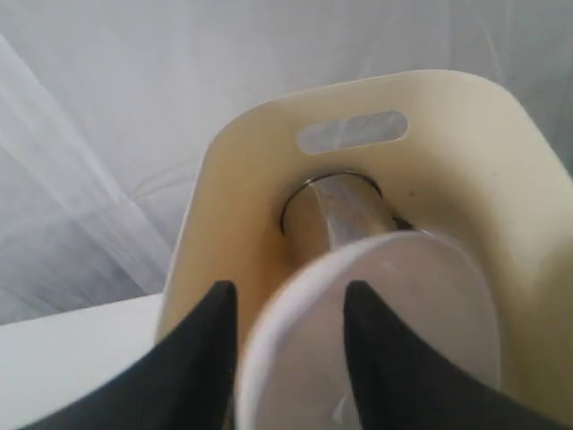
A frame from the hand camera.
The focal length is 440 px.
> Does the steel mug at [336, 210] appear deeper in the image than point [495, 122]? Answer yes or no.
yes
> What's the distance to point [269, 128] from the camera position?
approx. 29.1 centimetres
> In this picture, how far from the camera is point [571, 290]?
approx. 18.3 centimetres
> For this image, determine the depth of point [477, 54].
approx. 31.2 centimetres
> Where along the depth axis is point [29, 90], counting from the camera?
approx. 31.4 centimetres
